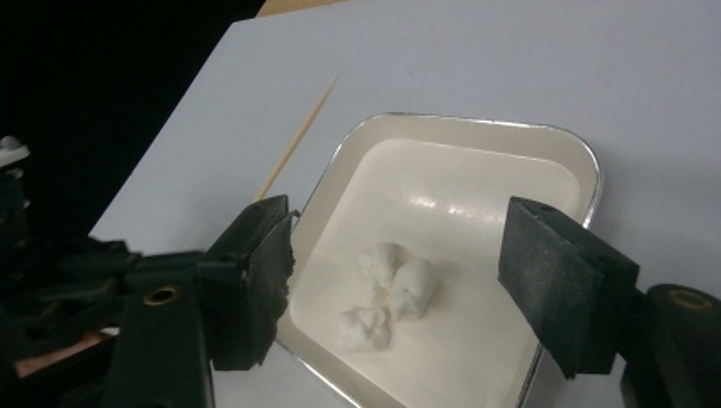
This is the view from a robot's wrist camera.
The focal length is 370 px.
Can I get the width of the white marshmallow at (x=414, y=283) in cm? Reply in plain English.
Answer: About 1.8 centimeters, judging by the image.
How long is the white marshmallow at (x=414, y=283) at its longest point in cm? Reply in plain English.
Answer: My estimate is 3.0 centimeters.
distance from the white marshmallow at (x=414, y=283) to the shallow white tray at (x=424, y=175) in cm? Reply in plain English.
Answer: About 7.5 centimeters.
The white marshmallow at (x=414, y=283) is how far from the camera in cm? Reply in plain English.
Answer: That's 16.8 centimeters.
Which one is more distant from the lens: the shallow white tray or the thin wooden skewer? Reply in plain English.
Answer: The thin wooden skewer is more distant.
